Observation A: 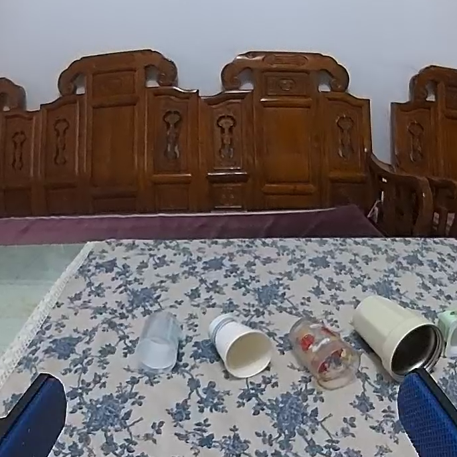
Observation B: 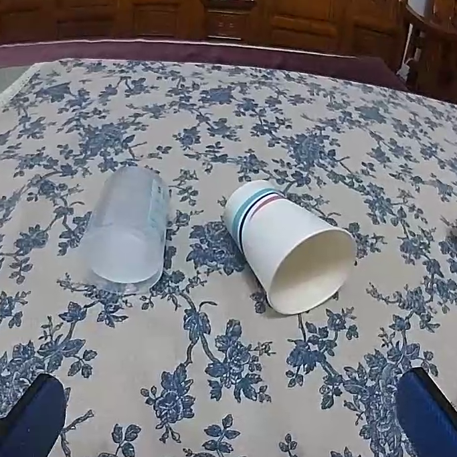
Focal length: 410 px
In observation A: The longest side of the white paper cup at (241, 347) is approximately 4 inches.
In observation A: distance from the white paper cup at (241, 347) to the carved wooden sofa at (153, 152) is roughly 50 inches
